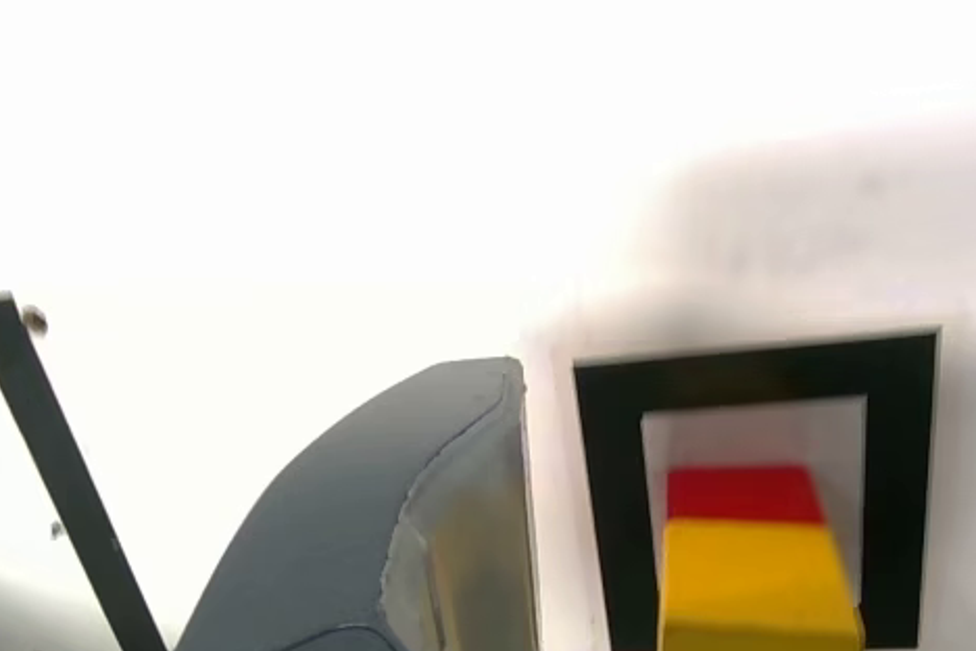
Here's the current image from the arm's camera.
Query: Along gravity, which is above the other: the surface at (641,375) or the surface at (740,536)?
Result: surface at (740,536)
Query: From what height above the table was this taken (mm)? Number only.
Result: 219
